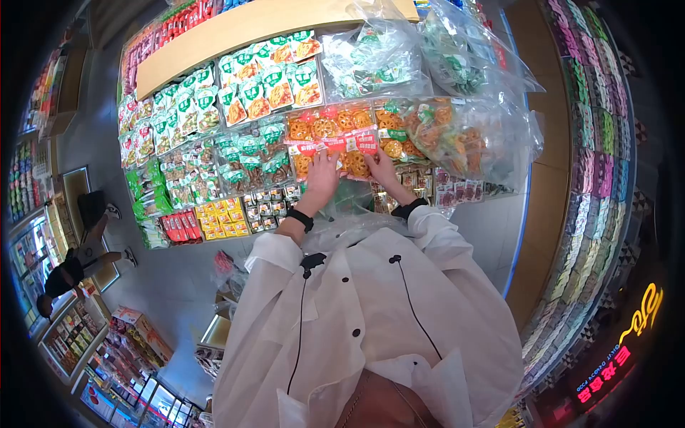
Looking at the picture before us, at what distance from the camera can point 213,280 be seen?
164.0 centimetres

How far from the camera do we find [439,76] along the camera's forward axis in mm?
401

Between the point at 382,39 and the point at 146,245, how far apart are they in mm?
1549

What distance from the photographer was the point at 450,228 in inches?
17.17

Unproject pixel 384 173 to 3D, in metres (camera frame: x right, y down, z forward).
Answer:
(0.113, -0.101, 0.535)

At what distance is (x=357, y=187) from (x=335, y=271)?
0.504m

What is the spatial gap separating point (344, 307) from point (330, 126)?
487mm

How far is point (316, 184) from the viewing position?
537 millimetres

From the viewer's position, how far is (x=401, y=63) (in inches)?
16.41

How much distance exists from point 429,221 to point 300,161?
1.322ft

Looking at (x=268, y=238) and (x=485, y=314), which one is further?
(x=268, y=238)

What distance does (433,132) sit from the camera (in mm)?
531

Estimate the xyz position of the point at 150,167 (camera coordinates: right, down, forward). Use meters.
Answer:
(-0.806, -0.197, 0.649)

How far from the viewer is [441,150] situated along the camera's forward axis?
1.757 ft

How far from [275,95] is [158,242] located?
1079 millimetres

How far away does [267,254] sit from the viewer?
377 millimetres

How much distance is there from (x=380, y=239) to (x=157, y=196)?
36.26 inches

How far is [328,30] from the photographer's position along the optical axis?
43.7 centimetres

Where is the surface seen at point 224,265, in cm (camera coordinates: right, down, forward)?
(-100.7, 45.1, 168.6)
